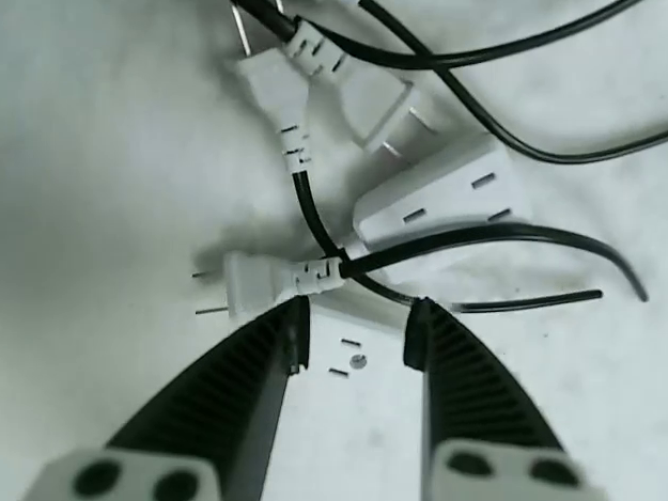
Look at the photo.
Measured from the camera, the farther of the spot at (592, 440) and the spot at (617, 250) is the spot at (592, 440).
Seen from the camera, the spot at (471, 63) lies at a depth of 140 millimeters.
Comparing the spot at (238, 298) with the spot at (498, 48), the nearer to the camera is the spot at (498, 48).
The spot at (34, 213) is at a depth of 164 millimeters.
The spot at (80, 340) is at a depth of 183 millimeters.
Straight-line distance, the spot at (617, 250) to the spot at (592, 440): 85 millimeters.
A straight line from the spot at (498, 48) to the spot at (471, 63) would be 8 millimeters long.
